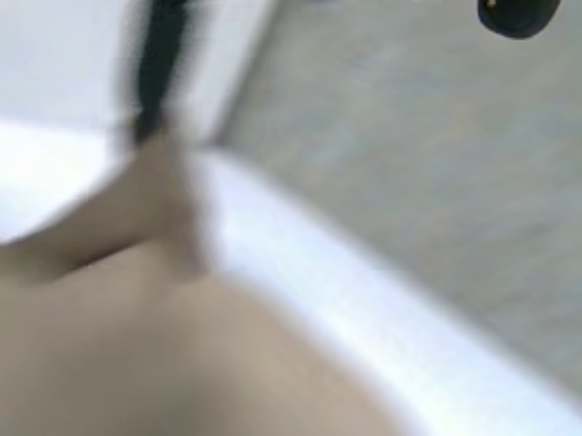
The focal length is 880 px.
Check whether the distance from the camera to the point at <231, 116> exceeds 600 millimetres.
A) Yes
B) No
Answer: A
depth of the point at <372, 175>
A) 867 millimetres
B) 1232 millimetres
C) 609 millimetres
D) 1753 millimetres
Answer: A
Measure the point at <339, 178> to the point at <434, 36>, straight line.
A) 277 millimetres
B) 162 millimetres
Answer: B
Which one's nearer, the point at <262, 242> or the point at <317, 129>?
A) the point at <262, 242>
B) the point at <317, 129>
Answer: A
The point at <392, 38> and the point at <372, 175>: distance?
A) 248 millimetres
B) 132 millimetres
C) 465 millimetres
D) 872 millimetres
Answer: B
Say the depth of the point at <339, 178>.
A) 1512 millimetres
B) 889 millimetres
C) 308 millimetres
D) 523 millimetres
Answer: B
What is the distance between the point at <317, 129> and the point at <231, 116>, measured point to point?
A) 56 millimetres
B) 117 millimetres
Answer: B
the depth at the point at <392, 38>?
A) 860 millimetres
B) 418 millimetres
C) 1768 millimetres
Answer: A
